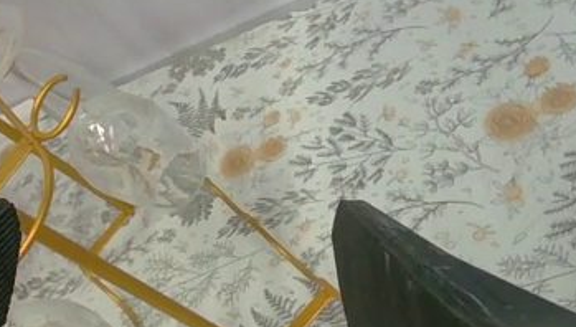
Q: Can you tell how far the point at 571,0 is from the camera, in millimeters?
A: 646
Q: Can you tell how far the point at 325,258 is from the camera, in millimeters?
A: 626
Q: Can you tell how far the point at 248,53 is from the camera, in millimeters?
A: 808
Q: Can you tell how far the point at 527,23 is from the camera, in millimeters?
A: 654
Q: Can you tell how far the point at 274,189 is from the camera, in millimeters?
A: 691
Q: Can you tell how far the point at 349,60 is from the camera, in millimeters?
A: 730
